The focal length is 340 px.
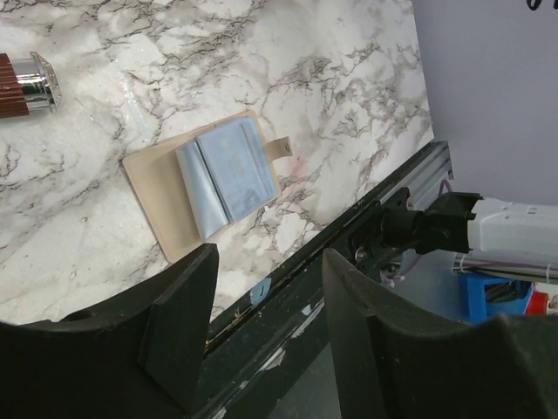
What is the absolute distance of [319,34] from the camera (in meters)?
0.456

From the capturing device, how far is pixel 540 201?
0.687 metres

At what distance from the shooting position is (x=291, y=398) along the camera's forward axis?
17.33 inches

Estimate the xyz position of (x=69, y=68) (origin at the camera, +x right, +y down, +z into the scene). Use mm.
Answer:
(-161, -110, 257)

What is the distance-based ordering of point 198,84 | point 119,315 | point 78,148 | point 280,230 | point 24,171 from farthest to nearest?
point 280,230
point 198,84
point 78,148
point 24,171
point 119,315

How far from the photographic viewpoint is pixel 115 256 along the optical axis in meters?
0.286

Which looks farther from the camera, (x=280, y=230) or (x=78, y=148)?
(x=280, y=230)

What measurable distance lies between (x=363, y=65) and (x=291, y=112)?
0.186m

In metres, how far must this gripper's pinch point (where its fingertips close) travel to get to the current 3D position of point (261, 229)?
0.249

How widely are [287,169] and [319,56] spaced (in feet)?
0.548

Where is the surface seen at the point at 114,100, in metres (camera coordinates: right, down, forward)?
(-0.138, -0.093, 0.281)

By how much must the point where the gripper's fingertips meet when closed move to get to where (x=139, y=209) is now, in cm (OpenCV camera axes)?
(-11.8, -2.3, 15.0)

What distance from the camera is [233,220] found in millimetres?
353

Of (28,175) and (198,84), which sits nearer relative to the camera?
(28,175)

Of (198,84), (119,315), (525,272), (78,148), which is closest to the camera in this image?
(119,315)

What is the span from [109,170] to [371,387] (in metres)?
0.273

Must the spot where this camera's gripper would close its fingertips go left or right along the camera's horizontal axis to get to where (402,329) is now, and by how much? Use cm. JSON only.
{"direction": "right", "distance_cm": 2.9}

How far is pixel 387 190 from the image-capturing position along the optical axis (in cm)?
59.5

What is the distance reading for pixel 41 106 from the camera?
22.2 cm

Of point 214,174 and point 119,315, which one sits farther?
point 214,174

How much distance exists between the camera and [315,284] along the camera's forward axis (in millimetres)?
471

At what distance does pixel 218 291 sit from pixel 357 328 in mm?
290

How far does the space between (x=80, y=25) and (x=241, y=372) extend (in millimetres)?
364

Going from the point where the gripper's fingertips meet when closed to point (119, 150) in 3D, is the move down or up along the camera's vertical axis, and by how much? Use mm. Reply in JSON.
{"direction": "up", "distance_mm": 72}

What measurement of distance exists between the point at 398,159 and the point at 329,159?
203mm

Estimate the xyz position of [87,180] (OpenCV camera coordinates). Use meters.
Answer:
(-0.154, -0.027, 0.269)

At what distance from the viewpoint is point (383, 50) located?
1.874ft
